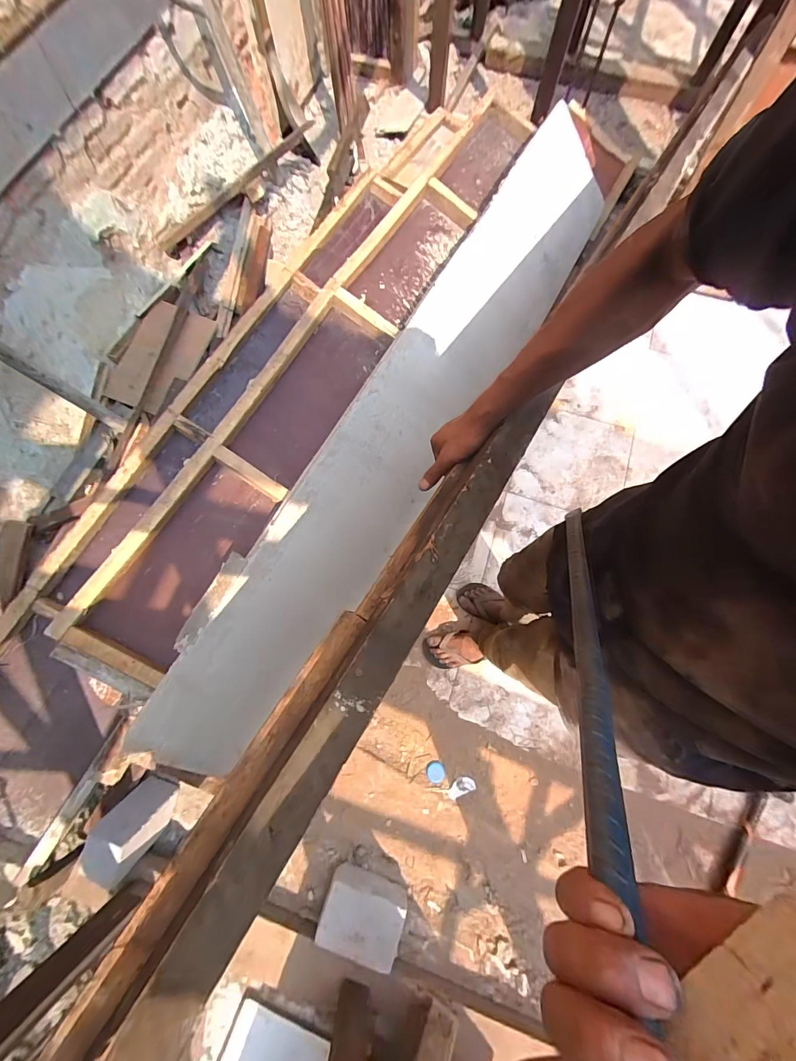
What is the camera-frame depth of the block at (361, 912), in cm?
100.1
